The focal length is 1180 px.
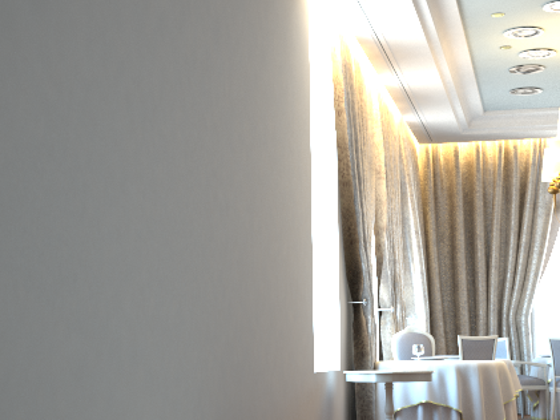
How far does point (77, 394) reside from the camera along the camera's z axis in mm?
4957

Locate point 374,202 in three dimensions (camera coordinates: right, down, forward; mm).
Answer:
(1047, -82, 13153)

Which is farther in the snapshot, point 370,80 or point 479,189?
point 479,189

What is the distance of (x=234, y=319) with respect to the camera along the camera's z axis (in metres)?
7.58

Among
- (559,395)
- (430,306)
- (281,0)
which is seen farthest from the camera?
(430,306)

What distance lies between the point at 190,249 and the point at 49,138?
6.62ft

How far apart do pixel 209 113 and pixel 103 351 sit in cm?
228

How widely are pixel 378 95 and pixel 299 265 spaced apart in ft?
16.1

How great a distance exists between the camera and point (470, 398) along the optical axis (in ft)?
38.2

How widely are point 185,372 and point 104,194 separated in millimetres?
1516

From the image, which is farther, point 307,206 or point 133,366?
point 307,206

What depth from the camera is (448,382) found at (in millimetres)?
11607

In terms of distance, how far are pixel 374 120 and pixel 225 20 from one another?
21.3 ft

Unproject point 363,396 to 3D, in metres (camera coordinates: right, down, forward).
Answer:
(0.83, 1.86, 11.75)

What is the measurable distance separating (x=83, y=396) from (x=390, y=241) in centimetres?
961

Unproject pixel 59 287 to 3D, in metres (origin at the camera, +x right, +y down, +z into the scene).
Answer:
(-0.90, 0.32, 4.80)

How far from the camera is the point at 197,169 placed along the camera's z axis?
686cm

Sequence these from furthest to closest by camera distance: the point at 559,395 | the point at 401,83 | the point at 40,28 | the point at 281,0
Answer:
1. the point at 559,395
2. the point at 401,83
3. the point at 281,0
4. the point at 40,28

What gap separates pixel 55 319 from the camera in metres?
4.75

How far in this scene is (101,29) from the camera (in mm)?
5396

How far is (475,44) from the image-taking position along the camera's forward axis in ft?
43.2

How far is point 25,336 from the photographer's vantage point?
4.47 meters

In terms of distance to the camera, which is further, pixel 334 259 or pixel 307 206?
pixel 334 259
